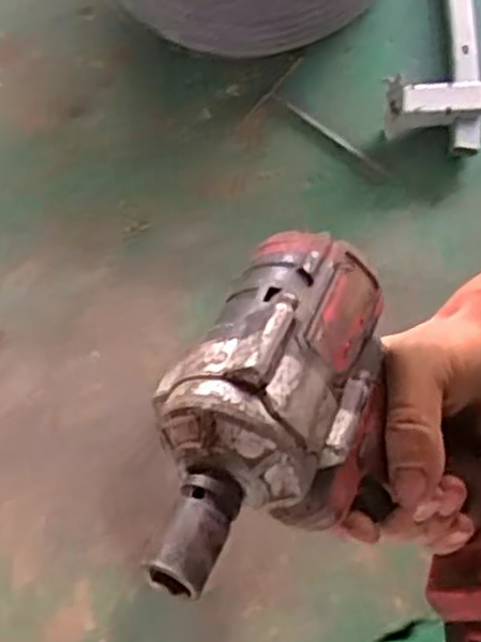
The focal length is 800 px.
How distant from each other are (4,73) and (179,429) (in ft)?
4.669

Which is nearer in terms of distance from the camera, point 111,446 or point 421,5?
point 111,446

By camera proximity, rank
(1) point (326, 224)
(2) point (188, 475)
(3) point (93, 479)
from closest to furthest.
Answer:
(2) point (188, 475) < (3) point (93, 479) < (1) point (326, 224)

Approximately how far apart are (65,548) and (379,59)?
1057 mm

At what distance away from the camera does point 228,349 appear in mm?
308

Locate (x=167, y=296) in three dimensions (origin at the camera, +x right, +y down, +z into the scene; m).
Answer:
(-0.131, -0.046, 1.429)

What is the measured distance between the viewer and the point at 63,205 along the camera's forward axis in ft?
5.007

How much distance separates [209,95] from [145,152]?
176 mm

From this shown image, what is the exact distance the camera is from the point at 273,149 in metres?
1.478

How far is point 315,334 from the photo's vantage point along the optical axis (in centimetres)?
31.8

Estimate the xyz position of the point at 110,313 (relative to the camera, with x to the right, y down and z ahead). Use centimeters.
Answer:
(-23.3, -1.5, 142.5)

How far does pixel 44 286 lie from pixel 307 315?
3.828ft

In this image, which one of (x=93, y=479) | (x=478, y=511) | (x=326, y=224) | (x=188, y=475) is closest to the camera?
(x=188, y=475)

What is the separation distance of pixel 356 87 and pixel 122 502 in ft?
2.868

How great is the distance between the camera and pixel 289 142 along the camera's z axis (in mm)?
1482

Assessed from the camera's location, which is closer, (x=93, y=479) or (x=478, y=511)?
(x=478, y=511)

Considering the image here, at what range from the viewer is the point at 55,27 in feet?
5.100

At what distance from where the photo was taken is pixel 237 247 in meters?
1.450

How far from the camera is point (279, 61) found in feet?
5.015

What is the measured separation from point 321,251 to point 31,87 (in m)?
1.352

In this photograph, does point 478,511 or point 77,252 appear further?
point 77,252

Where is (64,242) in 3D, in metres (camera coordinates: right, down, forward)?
(-0.333, -0.149, 1.496)

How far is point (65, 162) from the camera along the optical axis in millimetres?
1542
